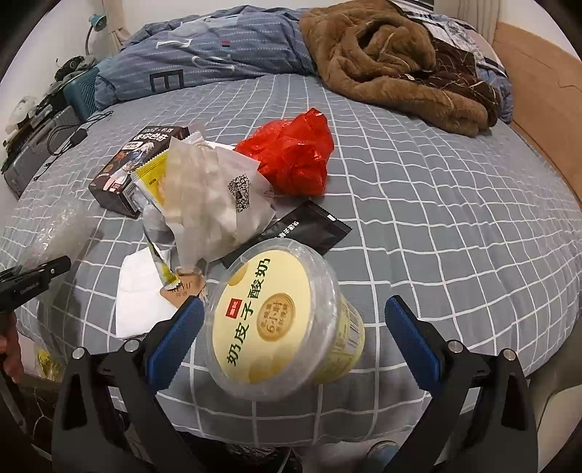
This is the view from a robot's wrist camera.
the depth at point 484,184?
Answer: 11.2 inches
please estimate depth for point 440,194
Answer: 10.6 inches
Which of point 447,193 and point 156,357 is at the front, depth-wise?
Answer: point 156,357
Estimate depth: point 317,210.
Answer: 9.4 inches
